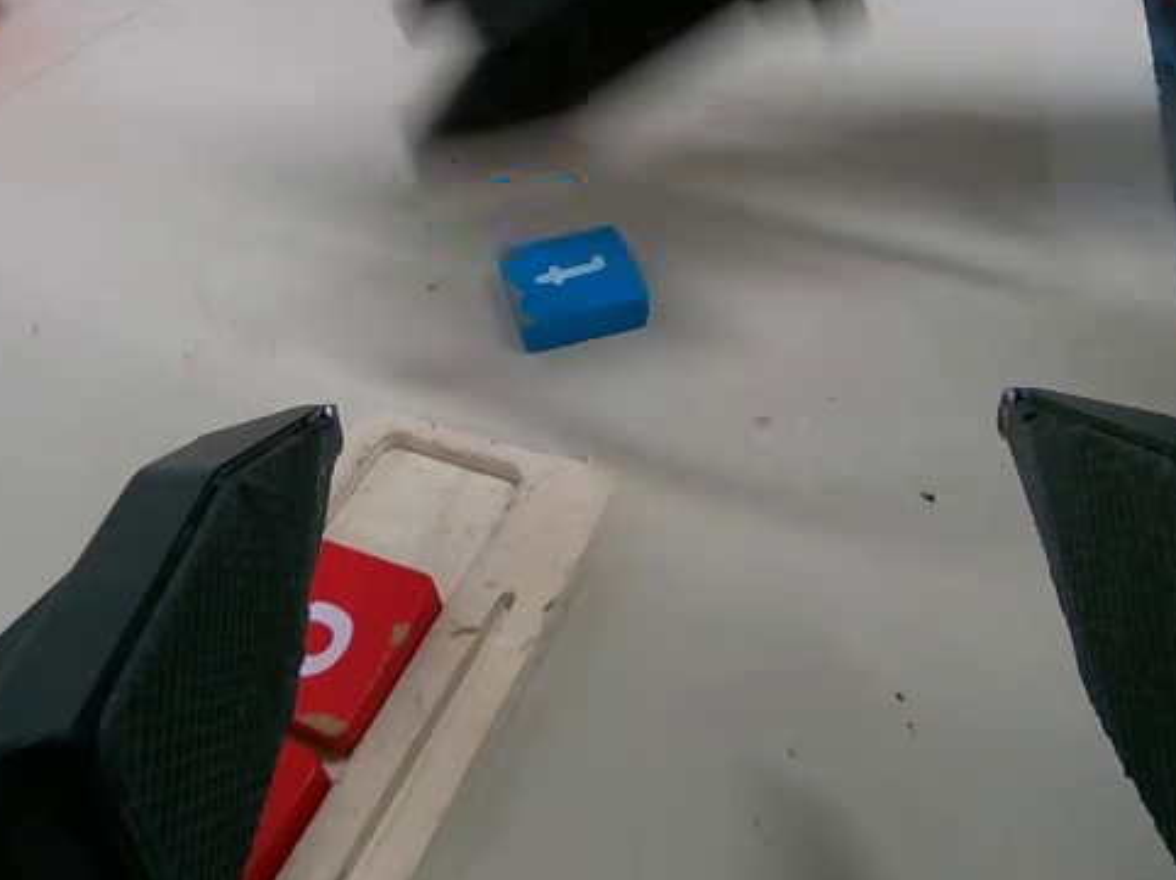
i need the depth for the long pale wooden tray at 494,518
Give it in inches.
7.4
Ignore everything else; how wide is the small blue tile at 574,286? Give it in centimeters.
3.0
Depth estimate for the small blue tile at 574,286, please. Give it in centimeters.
22.3
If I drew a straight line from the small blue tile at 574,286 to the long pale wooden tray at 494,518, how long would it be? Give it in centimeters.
6.2
